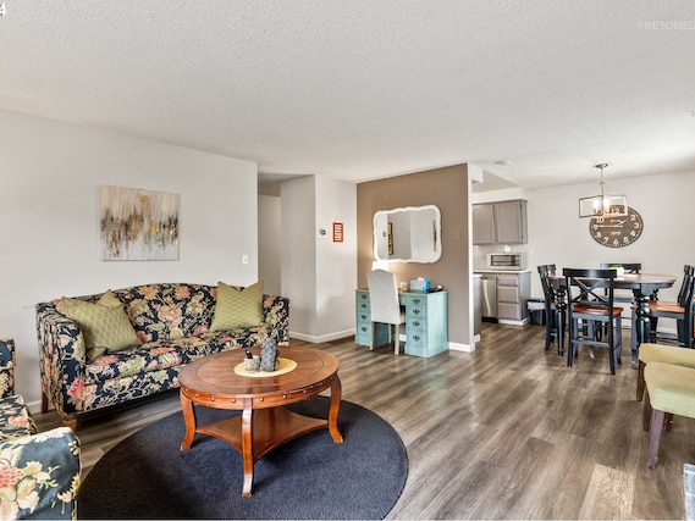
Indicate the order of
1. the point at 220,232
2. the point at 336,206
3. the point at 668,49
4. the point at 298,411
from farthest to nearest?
the point at 336,206 → the point at 220,232 → the point at 298,411 → the point at 668,49

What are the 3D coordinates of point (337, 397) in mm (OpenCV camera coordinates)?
(-62, 842, 2271)

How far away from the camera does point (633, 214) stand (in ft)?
18.6

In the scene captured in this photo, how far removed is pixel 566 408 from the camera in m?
2.82

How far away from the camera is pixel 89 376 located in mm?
2477

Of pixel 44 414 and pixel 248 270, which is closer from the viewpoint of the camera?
pixel 44 414

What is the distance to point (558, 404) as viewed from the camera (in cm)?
289

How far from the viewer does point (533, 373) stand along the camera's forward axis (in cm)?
364

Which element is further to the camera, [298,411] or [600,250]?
[600,250]

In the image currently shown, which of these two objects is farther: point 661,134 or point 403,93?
point 661,134

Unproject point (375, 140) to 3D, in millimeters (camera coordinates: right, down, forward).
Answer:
(271, -1164, 3599)

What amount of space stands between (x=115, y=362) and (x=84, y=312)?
1.59 feet

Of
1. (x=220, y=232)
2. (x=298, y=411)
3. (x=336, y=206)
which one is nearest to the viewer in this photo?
(x=298, y=411)

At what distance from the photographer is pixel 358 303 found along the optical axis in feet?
16.2

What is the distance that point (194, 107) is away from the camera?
2774mm

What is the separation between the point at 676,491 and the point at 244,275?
12.9 feet

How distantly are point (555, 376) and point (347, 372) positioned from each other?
1.99 m

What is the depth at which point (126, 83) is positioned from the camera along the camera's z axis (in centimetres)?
237

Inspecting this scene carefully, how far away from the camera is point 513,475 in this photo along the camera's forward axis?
196 cm

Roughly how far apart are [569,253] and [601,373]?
313cm

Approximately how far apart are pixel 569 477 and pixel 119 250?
3.76m

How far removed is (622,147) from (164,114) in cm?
446

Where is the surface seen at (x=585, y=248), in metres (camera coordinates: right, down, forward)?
(3.86, -0.20, 6.06)
